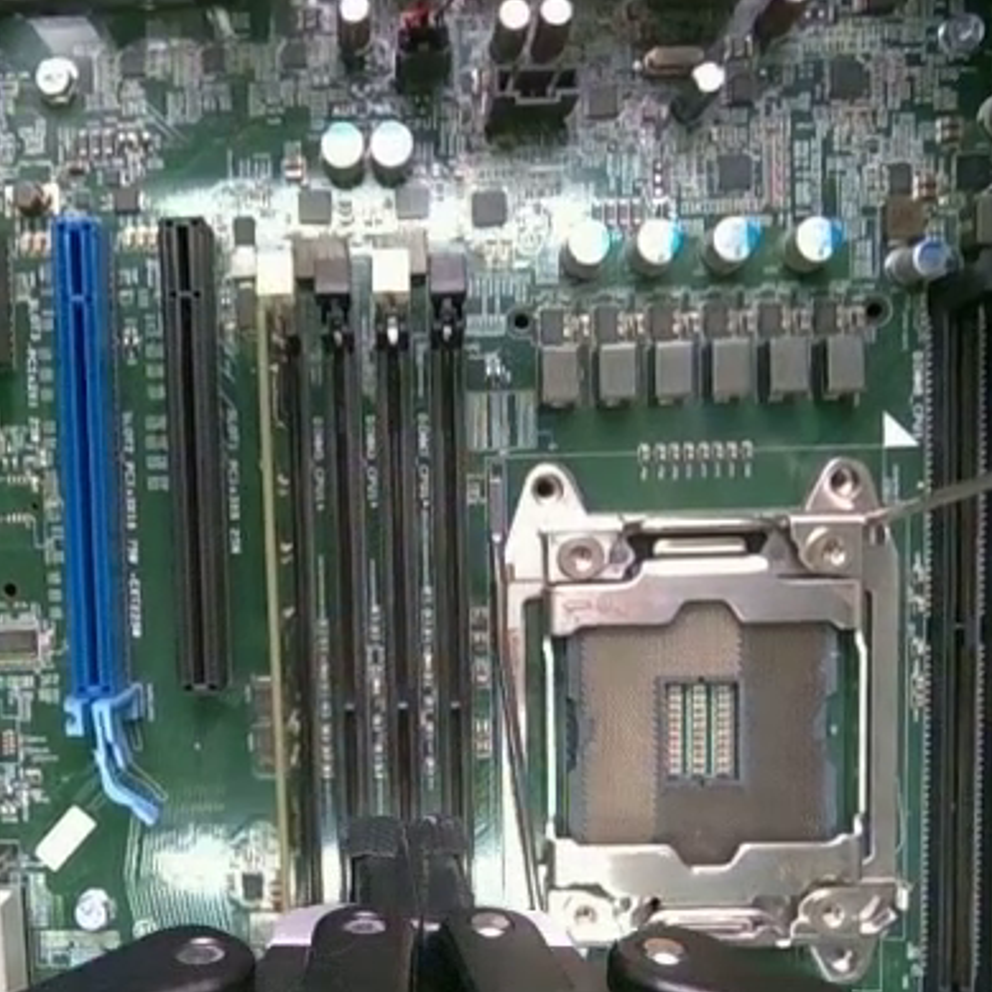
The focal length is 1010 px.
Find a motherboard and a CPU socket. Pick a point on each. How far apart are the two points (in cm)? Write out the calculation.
Motherboard: pixel (406, 388), depth ~ 19.1 cm
CPU socket: pixel (705, 661), depth ~ 19.2 cm
Difference across the image ~ 7.7 cm
Depth difference = 19.2 - 19.1 = 0.1 cm
Straight-line distance = sqrt(difference across the image**2 + depth difference**2) = sqrt(7.7**2 + 0.1**2) = 7.7 cm
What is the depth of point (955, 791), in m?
0.193
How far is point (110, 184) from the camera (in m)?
0.196
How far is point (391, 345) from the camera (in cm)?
19.0
